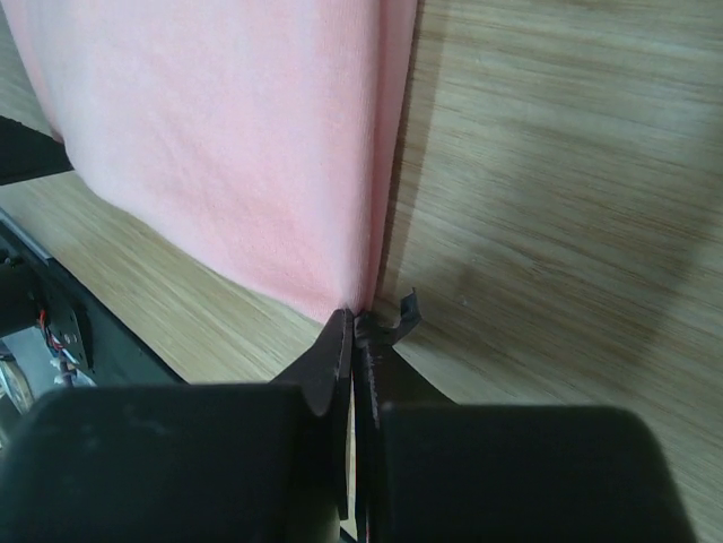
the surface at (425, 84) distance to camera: 11.0 centimetres
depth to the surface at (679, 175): 8.3 centimetres
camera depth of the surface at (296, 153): 13.4 centimetres
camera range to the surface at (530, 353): 11.5 centimetres
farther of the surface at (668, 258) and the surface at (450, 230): the surface at (450, 230)
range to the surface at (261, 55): 13.0 centimetres
